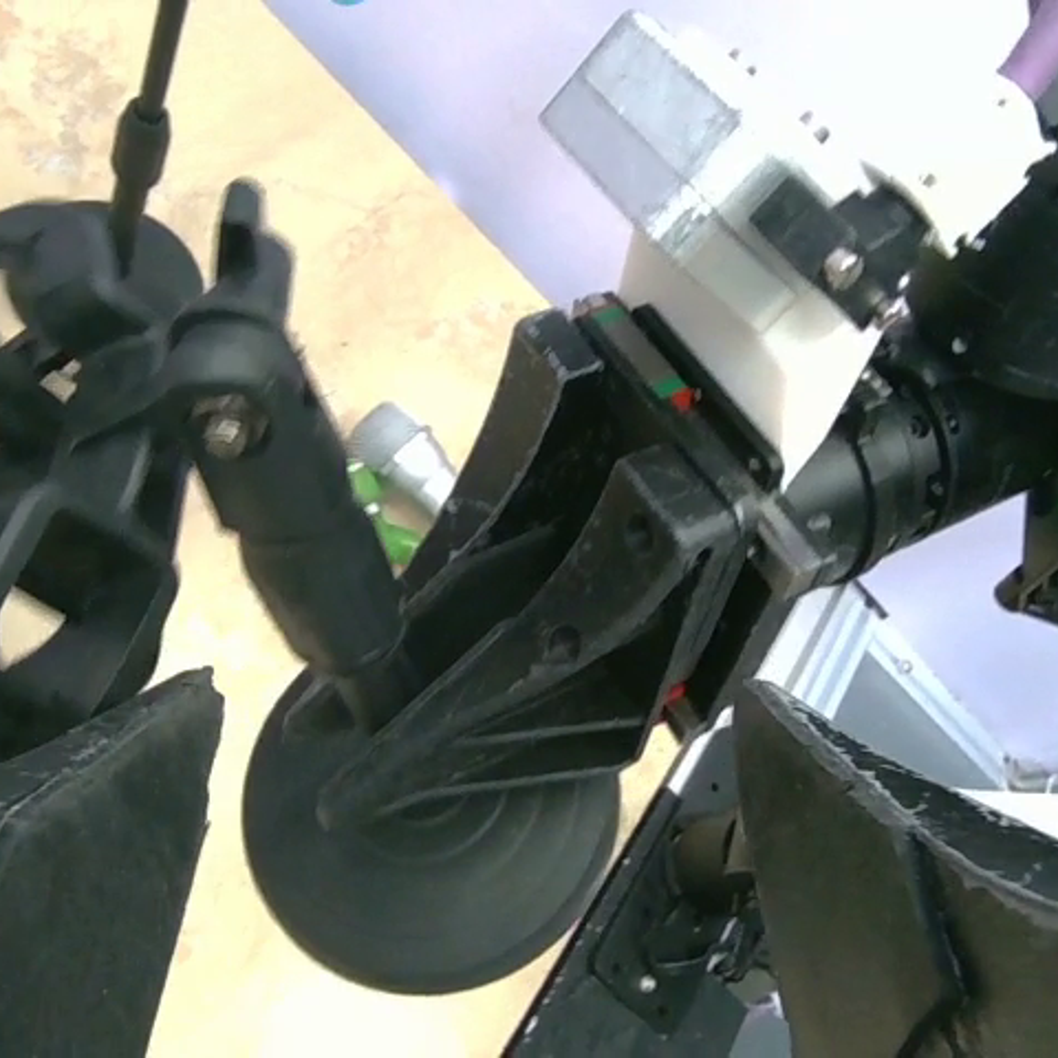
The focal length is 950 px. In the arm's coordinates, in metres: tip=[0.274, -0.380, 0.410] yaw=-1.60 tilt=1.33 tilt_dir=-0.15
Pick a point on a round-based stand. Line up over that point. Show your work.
Round-based stand: pixel (426, 898)
Where the gripper would land: (323, 791)
Gap right in the picture: about 0.040 m
Gap up in the picture: about -0.019 m
Picture right, in the arm's axes = (cos(yaw), sin(yaw)) = (cos(-1.60), sin(-1.60)) = (-0.029, -1.000)
Picture up, in the arm's axes = (-sin(yaw), cos(yaw)) = (1.000, -0.029)
Move = gap right * picture right + gap up * picture up = 0.040 * (-0.029, -1.000) + (-0.019) * (1.000, -0.029) = (-0.020, -0.039) m
Target = tip + move = (0.274, -0.380) + (-0.020, -0.039) = (0.254, -0.419) m
Distance to move = sqrt((-0.020)^2 + (-0.039)^2) = 0.044 m
Lined up already (within 0.02 m)? 0.044 >= 0.02, so no
